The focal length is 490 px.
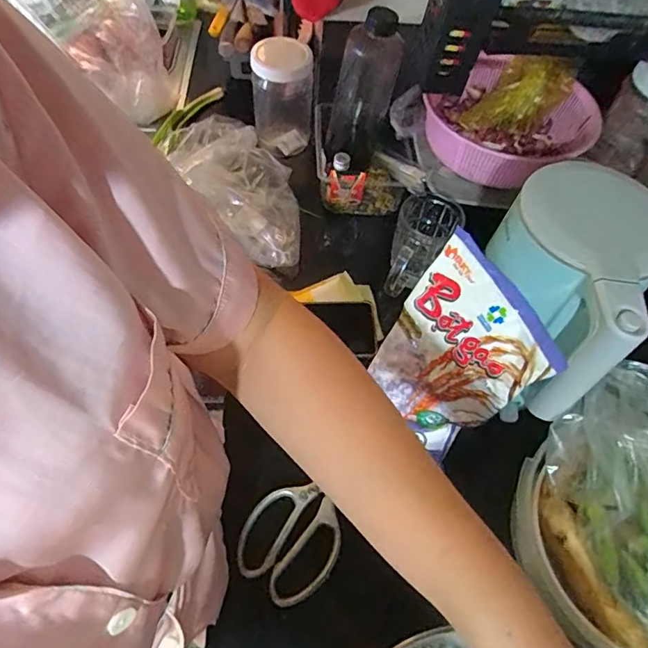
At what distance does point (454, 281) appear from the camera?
0.475m

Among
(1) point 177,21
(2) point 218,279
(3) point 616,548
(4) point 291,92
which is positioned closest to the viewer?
(2) point 218,279

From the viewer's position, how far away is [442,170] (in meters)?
0.662

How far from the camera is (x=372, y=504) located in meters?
0.271

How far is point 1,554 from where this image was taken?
0.169m

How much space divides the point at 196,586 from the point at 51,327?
25.3 cm

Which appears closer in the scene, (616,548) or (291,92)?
(616,548)

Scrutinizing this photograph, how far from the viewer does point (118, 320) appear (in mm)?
195

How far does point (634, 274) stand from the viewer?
0.374 meters

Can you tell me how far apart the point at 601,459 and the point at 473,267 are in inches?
7.86

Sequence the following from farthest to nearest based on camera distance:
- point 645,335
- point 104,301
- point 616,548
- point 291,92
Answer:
point 291,92 → point 616,548 → point 645,335 → point 104,301

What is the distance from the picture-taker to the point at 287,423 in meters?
0.311

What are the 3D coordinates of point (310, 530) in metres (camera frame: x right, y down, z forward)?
(-0.014, 0.207, 0.493)

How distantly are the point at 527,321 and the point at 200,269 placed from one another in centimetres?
29.7

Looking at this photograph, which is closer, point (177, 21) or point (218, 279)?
point (218, 279)

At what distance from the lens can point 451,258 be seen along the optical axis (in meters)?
0.479

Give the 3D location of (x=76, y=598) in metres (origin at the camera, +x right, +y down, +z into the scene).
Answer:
(-0.100, 0.111, 0.196)

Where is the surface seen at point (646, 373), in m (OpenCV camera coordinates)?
(0.286, 0.044, 0.438)

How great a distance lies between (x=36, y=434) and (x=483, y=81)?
734mm

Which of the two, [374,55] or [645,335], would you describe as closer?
[645,335]

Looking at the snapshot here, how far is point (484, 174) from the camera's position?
2.033ft

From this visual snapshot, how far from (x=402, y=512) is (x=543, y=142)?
0.604 metres

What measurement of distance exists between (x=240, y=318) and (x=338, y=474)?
110 mm
